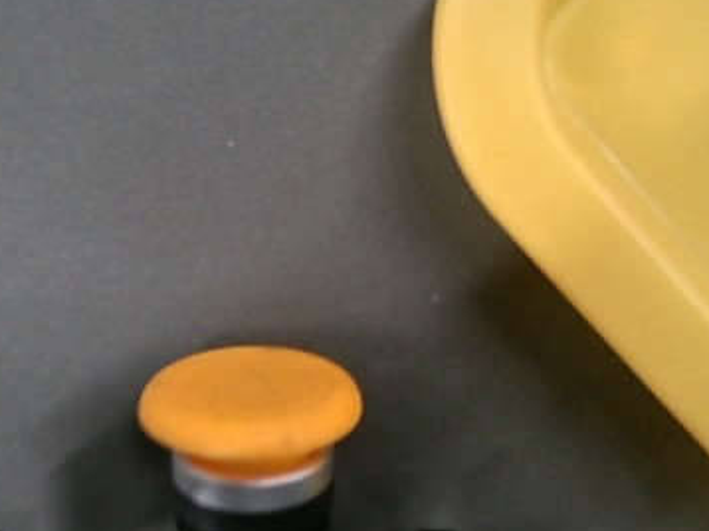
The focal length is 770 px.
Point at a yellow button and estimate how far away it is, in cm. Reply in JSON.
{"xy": [246, 409], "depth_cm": 12.8}
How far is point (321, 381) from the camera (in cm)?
13.4
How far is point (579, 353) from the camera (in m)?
0.15
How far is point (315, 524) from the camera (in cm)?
13.3
